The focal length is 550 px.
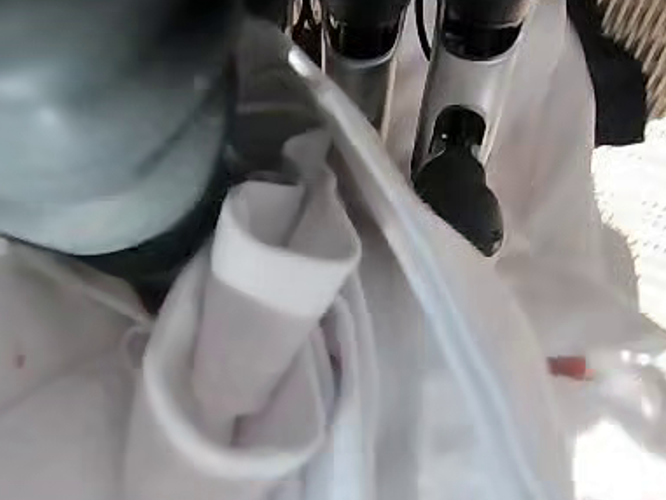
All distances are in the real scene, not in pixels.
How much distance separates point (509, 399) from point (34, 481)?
0.219 ft

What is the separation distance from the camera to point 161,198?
0.068 metres

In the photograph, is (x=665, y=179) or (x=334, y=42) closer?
(x=334, y=42)

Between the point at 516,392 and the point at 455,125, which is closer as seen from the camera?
the point at 516,392

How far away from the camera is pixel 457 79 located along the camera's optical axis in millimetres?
122

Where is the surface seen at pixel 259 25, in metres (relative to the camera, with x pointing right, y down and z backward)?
(-0.013, -0.038, -0.099)

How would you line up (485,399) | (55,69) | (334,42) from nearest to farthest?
(55,69), (485,399), (334,42)

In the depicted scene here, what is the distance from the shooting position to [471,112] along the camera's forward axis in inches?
5.01

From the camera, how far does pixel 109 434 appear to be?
7.3cm

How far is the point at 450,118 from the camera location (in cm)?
12.9

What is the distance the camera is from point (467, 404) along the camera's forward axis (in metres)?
0.082

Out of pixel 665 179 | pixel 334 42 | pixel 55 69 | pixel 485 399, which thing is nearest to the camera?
pixel 55 69

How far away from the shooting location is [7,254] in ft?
0.246

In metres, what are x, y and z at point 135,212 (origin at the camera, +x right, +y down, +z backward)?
(-0.025, -0.005, -0.069)

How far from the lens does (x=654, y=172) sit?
1.179 ft

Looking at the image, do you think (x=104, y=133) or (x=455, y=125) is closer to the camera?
(x=104, y=133)

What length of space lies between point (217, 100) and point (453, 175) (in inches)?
2.77

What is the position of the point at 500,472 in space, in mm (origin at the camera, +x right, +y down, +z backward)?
(24, 32, -79)

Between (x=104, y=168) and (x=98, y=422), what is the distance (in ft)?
0.119

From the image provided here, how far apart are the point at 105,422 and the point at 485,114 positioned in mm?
100

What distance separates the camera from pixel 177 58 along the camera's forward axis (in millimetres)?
57

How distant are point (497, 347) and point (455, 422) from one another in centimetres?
1.3
